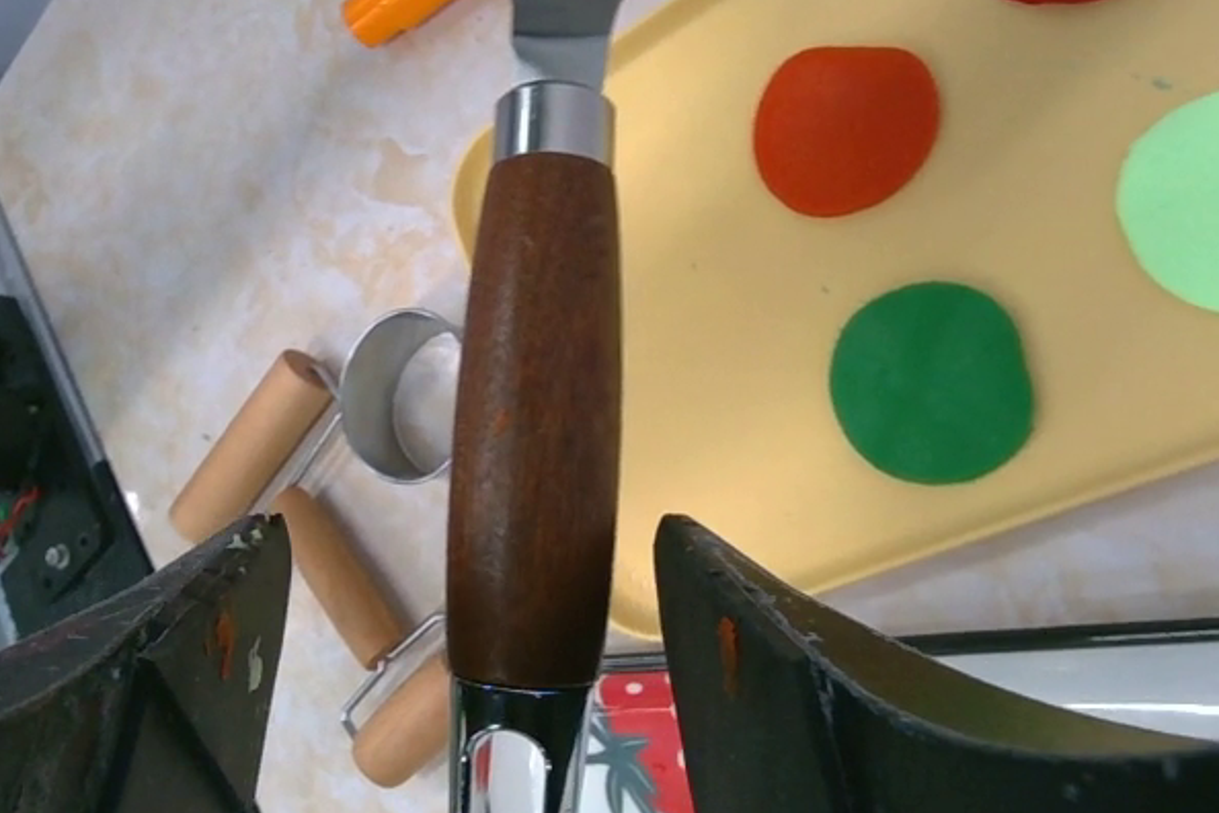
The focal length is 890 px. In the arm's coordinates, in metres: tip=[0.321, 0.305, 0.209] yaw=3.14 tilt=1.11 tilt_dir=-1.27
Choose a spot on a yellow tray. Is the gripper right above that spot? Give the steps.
Yellow tray: pixel (1174, 384)
Where the gripper would land: (751, 545)
Error right in the image ≈ 0.124 m
Error up in the image ≈ 0.044 m
Image right, in the arm's axes = (cos(yaw), sin(yaw)) = (cos(3.14), sin(3.14)) = (-1.000, 0.002)
Image up, in the arm's axes = (-sin(yaw), cos(yaw)) = (-0.002, -1.000)
Move = error right * image right + error up * image up = 0.124 * (-1.000, 0.002) + 0.044 * (-0.002, -1.000) = (-0.124, -0.044) m
Target = tip + move = (0.321, 0.305) + (-0.124, -0.044) = (0.197, 0.261) m
Distance to move = sqrt((-0.124)^2 + (-0.044)^2) = 0.132 m
Lined up (within 0.02 m)? 0.132 >= 0.02, so no
